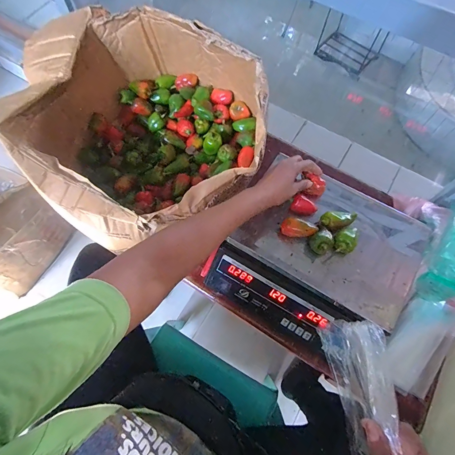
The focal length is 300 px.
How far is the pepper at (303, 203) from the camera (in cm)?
57.6
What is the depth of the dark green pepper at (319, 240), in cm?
55.1
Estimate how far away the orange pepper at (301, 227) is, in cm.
55.9
